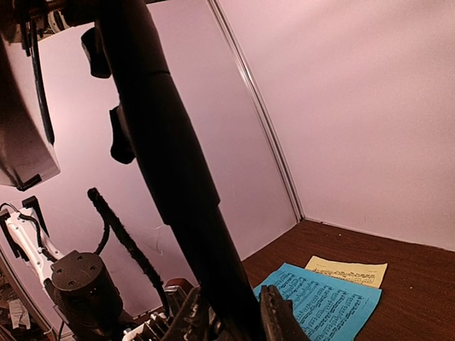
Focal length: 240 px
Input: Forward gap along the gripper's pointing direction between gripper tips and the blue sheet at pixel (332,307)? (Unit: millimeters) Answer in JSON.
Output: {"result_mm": 201}
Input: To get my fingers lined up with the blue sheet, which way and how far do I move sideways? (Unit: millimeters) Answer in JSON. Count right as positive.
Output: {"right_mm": 207}
